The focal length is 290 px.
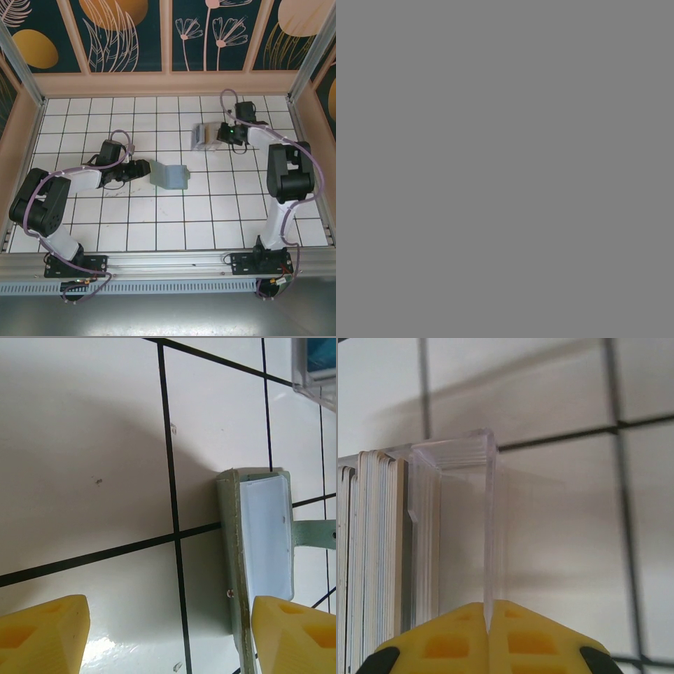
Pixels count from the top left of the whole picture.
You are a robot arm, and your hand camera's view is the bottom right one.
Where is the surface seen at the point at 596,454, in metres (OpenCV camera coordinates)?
(0.040, -0.023, 0.133)

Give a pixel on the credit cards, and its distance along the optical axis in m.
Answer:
(358, 566), 0.113 m

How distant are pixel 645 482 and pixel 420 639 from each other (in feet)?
0.351

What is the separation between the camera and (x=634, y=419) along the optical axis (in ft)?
0.421

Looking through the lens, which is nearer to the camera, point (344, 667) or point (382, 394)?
point (344, 667)

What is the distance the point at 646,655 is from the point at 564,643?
0.079 m

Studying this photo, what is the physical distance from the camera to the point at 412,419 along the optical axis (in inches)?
6.63

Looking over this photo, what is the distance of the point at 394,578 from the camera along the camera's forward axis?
0.111m

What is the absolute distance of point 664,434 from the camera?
12.4 centimetres

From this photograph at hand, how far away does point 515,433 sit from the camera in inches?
5.76

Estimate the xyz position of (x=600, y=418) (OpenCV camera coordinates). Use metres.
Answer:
(0.042, -0.039, 0.133)

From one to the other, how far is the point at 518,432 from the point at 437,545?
72 millimetres

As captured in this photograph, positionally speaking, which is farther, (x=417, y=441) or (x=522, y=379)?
(x=417, y=441)

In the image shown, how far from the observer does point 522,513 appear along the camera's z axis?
143 mm

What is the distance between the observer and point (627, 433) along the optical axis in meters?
0.129

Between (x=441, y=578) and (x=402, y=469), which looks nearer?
(x=402, y=469)

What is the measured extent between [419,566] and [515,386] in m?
0.100

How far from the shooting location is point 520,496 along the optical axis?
0.144m
